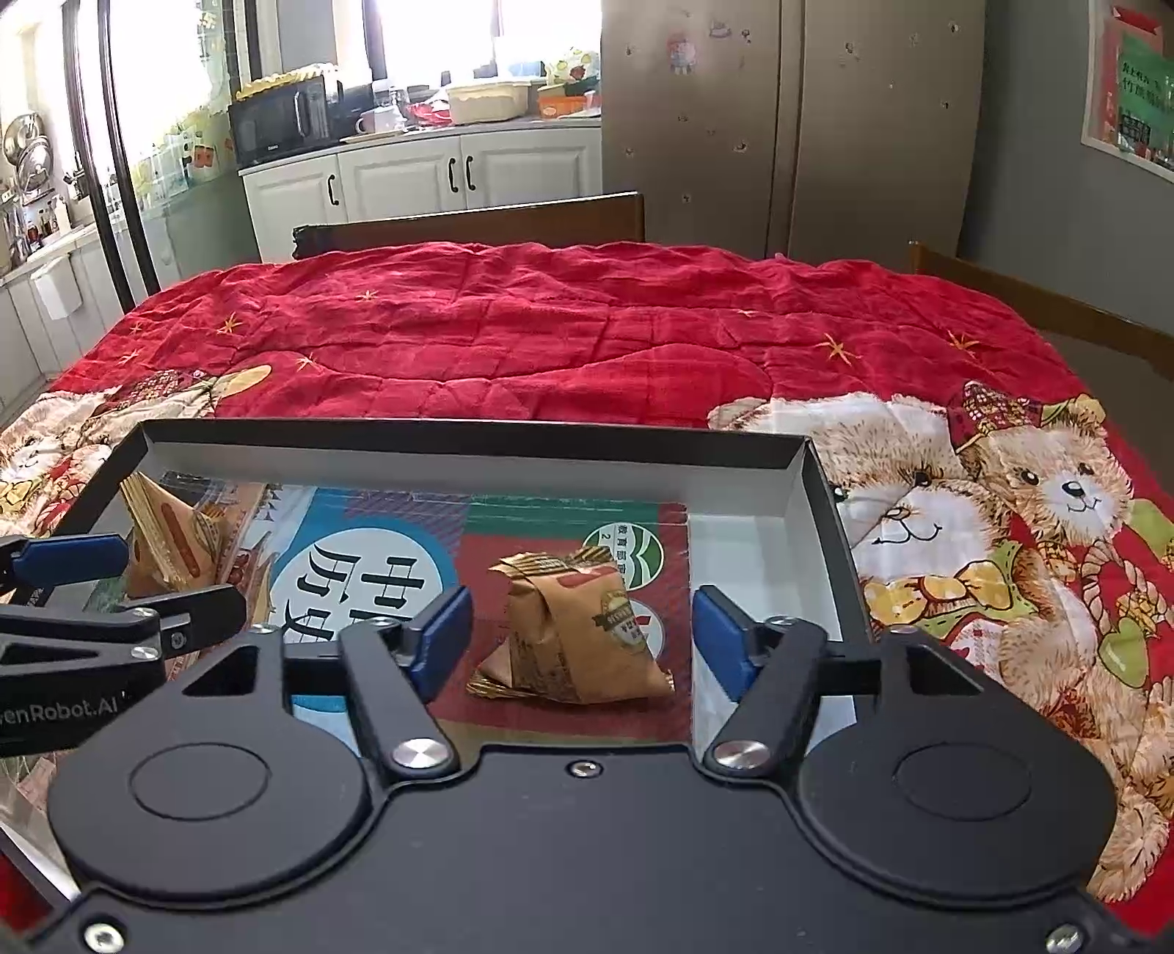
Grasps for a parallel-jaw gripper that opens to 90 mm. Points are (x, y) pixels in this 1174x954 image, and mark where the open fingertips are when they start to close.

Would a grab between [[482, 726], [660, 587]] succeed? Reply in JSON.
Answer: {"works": true}

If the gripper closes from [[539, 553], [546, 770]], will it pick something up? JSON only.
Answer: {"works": true}

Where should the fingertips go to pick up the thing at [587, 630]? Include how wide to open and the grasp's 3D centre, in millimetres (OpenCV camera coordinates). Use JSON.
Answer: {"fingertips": [[455, 663], [702, 625]], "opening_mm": 75, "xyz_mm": [-1, 54, 154]}

